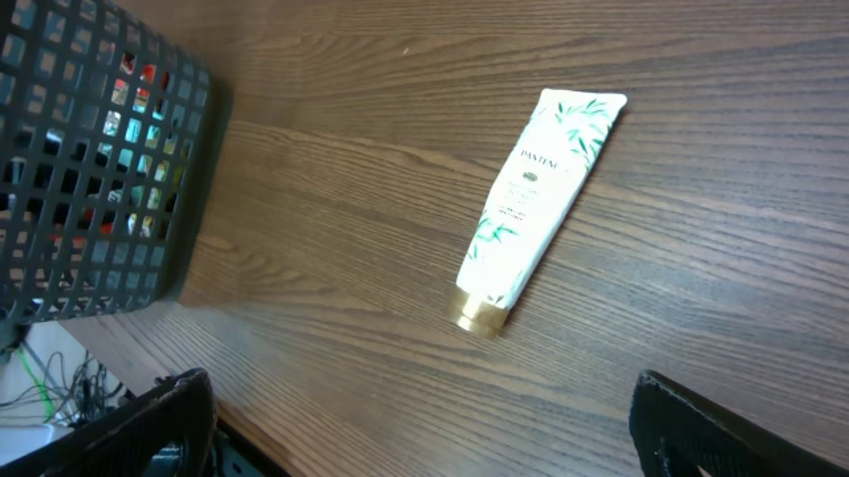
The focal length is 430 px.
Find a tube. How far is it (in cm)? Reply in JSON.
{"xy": [549, 163], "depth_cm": 33.5}
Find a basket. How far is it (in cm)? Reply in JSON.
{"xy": [104, 90], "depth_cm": 46.3}
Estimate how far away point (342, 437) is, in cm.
42.9
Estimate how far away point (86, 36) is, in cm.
44.1
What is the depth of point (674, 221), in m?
0.311
